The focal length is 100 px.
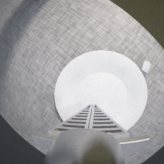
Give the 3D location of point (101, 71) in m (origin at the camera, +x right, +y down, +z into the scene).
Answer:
(0.044, -0.022, 0.214)

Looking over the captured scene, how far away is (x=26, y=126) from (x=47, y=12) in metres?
0.36

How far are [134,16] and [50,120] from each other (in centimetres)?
77.9

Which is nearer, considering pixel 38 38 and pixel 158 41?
pixel 38 38

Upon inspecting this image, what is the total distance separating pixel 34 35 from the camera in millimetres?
224

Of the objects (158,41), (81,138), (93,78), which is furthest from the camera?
(158,41)

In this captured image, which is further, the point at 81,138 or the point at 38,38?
the point at 38,38

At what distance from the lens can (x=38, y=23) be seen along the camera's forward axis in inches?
8.55

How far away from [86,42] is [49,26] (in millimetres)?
109

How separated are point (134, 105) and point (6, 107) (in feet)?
1.37

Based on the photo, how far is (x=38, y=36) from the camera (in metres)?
0.22

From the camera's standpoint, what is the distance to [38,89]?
249mm

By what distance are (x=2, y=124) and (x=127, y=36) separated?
2.69 meters

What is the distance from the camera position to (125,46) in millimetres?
200

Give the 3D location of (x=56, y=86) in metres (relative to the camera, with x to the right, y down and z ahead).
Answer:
(-0.059, 0.010, 0.218)

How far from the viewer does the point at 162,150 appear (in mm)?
1254

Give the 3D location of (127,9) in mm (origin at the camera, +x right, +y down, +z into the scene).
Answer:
(299, -511, 497)

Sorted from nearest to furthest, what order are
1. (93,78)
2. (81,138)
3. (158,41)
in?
(81,138) → (93,78) → (158,41)

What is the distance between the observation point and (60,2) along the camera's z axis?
19.9 cm

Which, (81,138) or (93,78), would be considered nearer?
(81,138)

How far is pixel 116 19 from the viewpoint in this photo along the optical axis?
0.19m

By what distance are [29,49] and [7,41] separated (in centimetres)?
11.4

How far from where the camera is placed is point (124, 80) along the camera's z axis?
20.8cm
